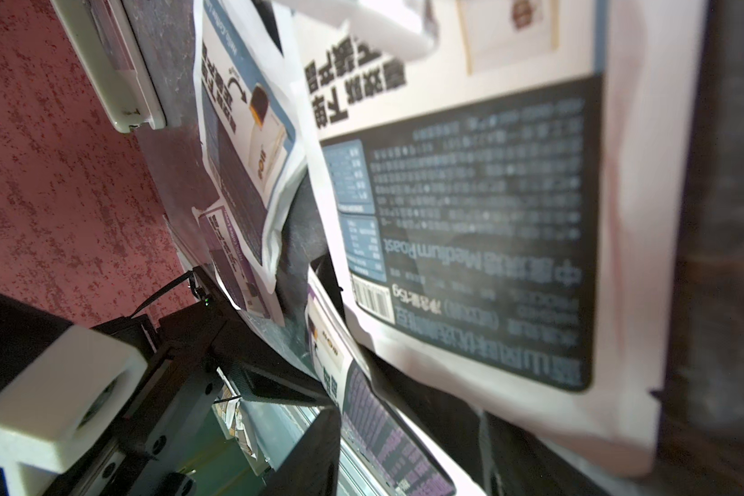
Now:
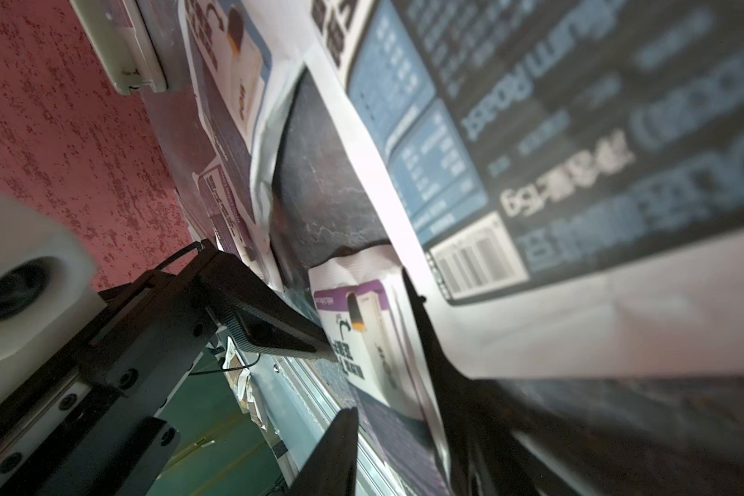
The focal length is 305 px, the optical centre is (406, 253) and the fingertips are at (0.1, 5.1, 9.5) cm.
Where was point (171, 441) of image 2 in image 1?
[189, 491]
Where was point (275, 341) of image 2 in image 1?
[278, 393]
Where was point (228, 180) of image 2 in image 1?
[233, 222]
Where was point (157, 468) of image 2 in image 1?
out of view
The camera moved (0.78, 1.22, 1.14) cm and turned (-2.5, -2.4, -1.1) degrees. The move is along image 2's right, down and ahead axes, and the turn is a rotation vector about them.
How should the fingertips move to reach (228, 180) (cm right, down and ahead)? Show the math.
Match in image 1: (233, 222)
Lens distortion: small, but non-square pixels can throw off triangulation
Depth ≈ 17.4 cm
Right of the camera ≈ -10.2 cm
Down from the camera ≈ -3.8 cm
From the fingertips = (right, down, depth) - fingertips = (-10.2, -3.8, 17.4) - (0.1, 5.1, 9.5) = (-10.3, -8.9, 7.9) cm
Between the fingers? no
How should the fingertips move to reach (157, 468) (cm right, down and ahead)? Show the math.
Match in image 1: out of view, so can't triangulate
Depth ≈ 15.1 cm
Right of the camera ≈ -12.4 cm
Down from the camera ≈ 10.0 cm
From the fingertips = (right, down, depth) - fingertips = (-12.4, 10.0, 15.1) - (0.1, 5.1, 9.5) = (-12.5, 4.9, 5.6) cm
Between the fingers? no
